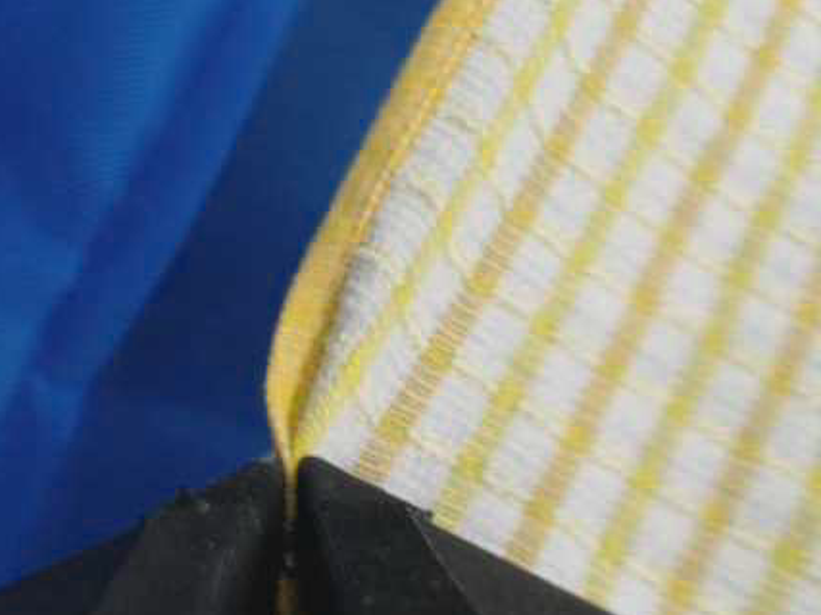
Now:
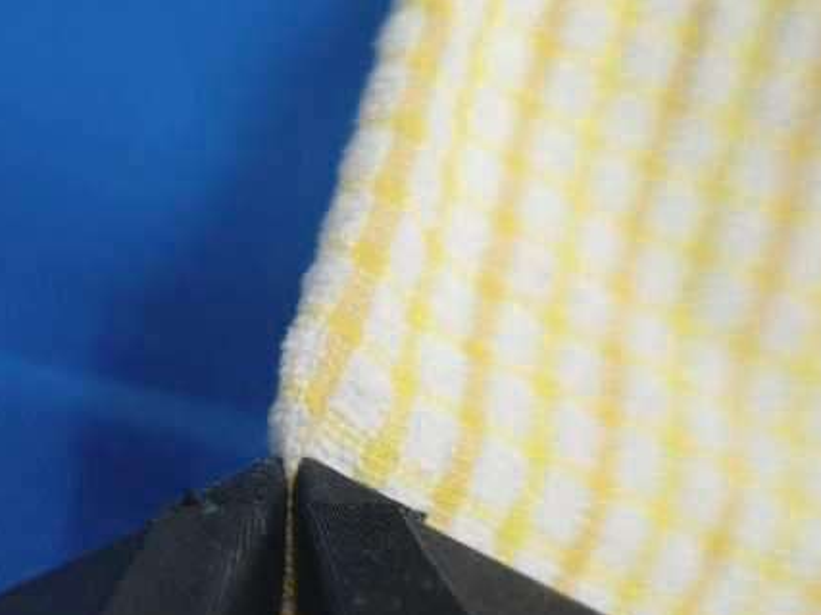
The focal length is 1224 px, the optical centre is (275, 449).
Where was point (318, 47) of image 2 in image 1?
out of view
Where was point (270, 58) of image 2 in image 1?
out of view
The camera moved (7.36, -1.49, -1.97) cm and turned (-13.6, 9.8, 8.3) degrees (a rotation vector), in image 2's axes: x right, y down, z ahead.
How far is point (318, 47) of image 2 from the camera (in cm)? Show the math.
In image 1: out of view, so can't triangulate
Depth by eye ~ 23.0 cm
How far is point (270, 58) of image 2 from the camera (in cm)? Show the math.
In image 1: out of view, so can't triangulate
Depth by eye ~ 22.9 cm
